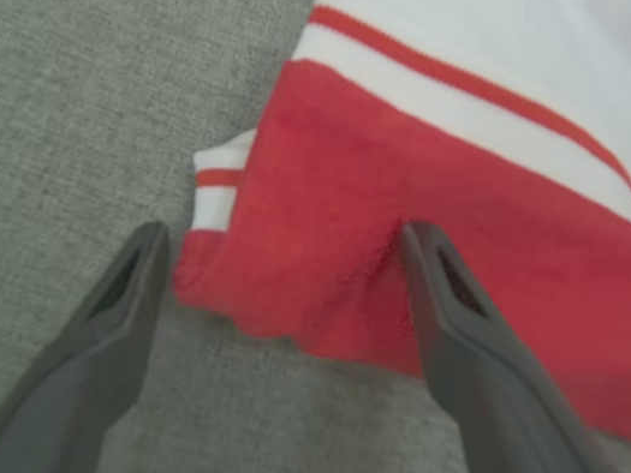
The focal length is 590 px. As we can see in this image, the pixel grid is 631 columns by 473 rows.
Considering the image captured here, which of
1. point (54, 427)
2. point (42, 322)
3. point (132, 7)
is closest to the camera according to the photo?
point (54, 427)

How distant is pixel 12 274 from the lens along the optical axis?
91 millimetres

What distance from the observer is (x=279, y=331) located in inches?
3.85

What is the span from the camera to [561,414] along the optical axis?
69 millimetres

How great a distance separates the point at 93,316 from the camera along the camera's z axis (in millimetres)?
79

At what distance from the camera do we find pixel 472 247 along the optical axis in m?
0.111

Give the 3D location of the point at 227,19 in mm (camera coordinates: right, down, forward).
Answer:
(-18, -46, 120)

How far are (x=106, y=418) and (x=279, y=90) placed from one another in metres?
0.053

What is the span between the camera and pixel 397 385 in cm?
10.7

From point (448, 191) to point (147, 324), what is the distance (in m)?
0.055

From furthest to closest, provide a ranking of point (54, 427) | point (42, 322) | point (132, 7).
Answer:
point (132, 7) > point (42, 322) > point (54, 427)

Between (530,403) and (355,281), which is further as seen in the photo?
(355,281)

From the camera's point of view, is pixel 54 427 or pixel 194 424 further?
pixel 194 424

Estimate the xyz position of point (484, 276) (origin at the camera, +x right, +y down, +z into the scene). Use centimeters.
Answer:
(3.2, 0.7, 11.3)

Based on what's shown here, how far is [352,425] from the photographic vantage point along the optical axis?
10.3 cm

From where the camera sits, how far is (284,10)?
126 millimetres

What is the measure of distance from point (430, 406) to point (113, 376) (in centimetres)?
5.7

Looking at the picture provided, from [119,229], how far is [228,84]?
0.037 meters

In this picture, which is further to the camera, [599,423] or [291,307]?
[599,423]

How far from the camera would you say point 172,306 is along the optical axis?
0.098m

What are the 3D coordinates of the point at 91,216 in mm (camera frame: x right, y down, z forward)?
(-38, -3, 98)

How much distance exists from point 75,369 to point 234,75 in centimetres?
6.7
